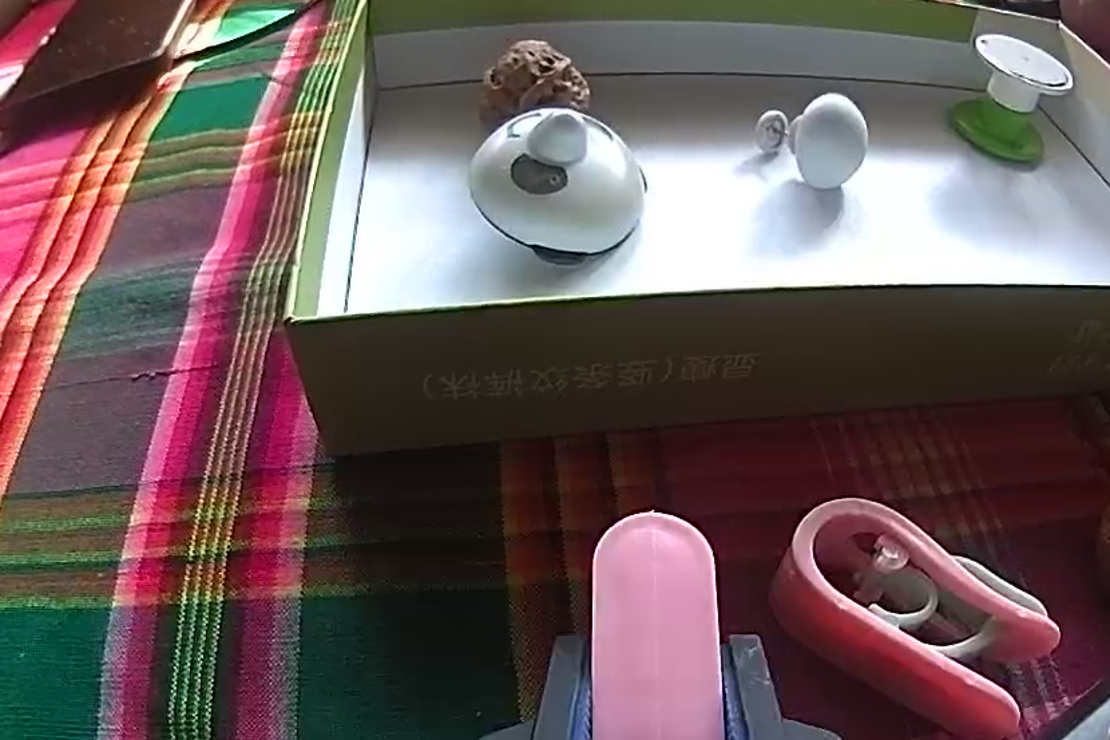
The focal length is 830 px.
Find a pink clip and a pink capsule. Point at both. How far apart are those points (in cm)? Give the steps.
Pink clip: pixel (906, 613), depth ≈ 12.6 cm
Pink capsule: pixel (653, 681), depth ≈ 10.6 cm
Difference in the image plane ≈ 4.1 cm
Depth difference = 12.6 − 10.6 = 2.0 cm
Total distance = √(difference in the image plane² + depth difference²) = √(4.1² + 2.0²) = 4.6 cm
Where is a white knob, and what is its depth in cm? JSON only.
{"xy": [825, 138], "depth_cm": 20.0}
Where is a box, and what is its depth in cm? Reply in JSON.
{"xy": [787, 359], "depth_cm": 14.9}
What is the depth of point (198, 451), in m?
0.150
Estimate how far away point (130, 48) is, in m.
0.234
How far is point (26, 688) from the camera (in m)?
0.115
